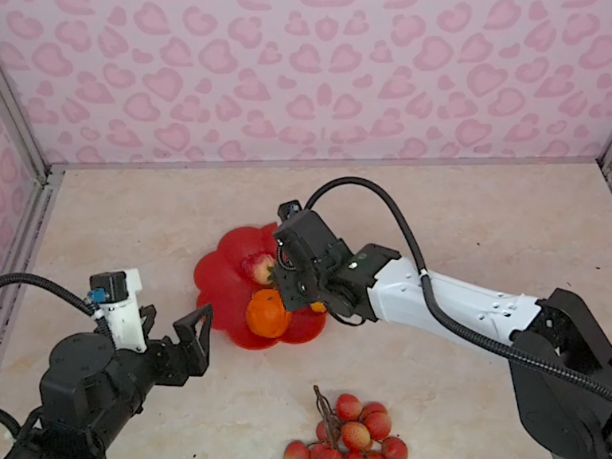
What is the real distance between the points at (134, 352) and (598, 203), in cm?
96.3
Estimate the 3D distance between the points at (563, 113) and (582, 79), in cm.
8.3
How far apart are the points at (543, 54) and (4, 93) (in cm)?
99.0
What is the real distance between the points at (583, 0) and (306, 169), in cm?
58.0
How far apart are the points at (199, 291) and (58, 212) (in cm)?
38.7
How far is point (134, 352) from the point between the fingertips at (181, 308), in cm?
11.2
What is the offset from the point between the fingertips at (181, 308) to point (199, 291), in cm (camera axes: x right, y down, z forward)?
-1.7, 1.0, 24.3
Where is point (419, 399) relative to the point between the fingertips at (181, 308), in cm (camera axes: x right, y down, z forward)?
33.4, 16.6, 16.6
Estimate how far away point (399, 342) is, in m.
0.977
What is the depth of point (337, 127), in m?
1.208
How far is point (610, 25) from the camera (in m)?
1.041
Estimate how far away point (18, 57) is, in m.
1.073
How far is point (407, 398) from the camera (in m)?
0.918
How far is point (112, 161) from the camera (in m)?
1.261
